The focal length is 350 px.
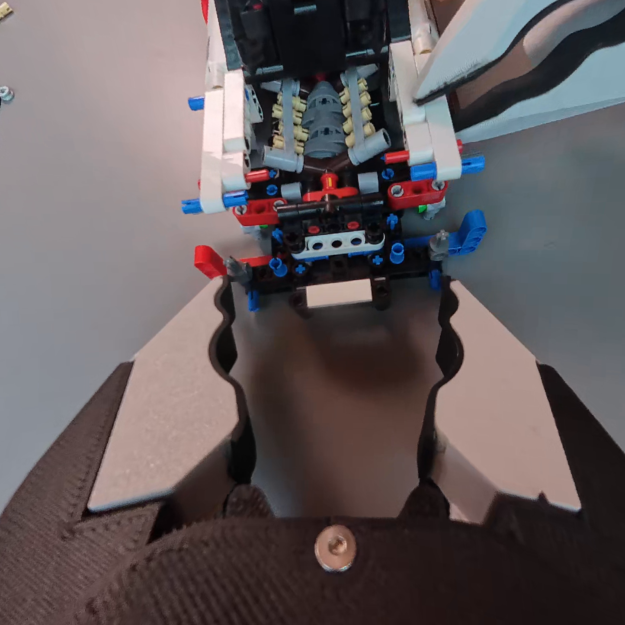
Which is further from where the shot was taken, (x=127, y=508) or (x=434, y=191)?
(x=434, y=191)

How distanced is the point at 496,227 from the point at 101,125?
225 mm

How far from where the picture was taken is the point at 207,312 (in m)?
0.110

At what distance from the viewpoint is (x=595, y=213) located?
0.478 ft

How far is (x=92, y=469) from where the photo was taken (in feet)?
0.222

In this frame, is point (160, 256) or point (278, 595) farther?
point (160, 256)

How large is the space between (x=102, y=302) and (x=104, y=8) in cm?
21.1

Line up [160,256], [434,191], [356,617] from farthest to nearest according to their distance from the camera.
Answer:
[160,256] > [434,191] > [356,617]

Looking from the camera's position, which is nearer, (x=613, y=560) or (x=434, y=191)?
(x=613, y=560)

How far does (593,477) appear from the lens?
0.196 ft

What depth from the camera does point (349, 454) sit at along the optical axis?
13.8 centimetres

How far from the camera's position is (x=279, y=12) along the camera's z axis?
119mm

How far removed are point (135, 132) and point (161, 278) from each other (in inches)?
3.75

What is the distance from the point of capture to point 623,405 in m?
0.124

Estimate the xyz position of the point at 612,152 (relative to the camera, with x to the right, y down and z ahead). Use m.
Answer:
(0.141, -0.076, 0.152)

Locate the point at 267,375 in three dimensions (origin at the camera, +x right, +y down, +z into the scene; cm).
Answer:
(-1.9, 2.7, 15.3)

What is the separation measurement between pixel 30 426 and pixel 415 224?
19.6 cm

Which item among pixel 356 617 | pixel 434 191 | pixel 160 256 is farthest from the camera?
pixel 160 256

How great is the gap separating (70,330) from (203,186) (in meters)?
0.104

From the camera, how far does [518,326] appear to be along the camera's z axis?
13.9cm

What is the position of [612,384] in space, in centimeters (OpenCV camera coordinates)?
(11.7, 2.8, 12.6)

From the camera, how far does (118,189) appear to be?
19.6 centimetres

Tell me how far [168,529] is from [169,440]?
0.016 meters
